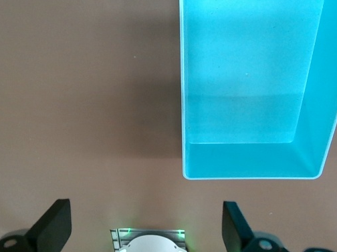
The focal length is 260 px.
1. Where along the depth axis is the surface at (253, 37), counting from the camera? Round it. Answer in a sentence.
The depth is 17 in.
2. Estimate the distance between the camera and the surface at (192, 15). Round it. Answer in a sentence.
It's 17 in away.
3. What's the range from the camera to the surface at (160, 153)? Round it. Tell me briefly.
22 in or so.
